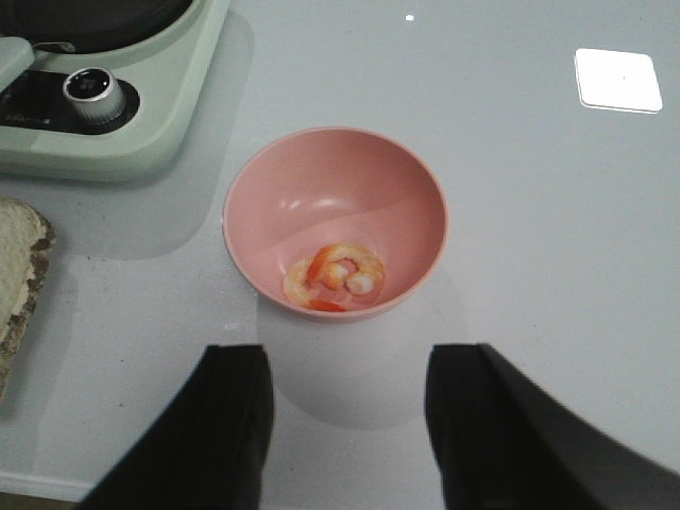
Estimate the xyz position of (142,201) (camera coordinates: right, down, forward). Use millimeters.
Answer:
(-141, -30, 382)

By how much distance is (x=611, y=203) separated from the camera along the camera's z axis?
0.388 m

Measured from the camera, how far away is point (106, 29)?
36.2 centimetres

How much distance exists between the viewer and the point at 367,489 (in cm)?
29.0

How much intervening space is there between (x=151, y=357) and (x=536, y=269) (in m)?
0.258

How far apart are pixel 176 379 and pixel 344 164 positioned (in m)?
0.174

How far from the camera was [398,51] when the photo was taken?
0.468 m

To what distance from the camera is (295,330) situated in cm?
33.5

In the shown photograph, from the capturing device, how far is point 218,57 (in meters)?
0.458

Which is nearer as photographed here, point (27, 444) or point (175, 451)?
point (175, 451)

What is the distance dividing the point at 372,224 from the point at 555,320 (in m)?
0.134

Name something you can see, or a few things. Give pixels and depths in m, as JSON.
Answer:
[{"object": "white table", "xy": [553, 235], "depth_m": 0.372}, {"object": "curled orange-pink shrimp", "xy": [335, 278], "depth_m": 0.331}, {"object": "pink bowl", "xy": [335, 218], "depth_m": 0.363}]

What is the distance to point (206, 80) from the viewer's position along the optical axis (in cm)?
44.4

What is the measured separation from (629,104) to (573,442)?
444mm

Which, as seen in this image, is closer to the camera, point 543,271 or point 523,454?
point 523,454

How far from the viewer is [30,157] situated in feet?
1.096

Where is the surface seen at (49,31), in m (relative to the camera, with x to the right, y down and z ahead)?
(-0.197, -0.145, 0.361)

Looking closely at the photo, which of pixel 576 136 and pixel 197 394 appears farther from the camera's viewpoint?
pixel 576 136
